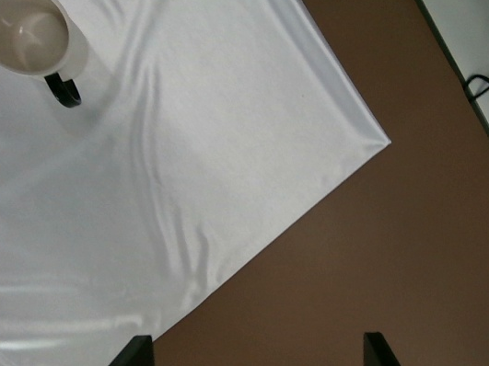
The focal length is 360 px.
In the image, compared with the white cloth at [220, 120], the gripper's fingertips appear lower.
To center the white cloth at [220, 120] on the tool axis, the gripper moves 3.1 inches to the left and 5.9 inches up.
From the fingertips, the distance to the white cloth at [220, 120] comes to 16.5 inches.
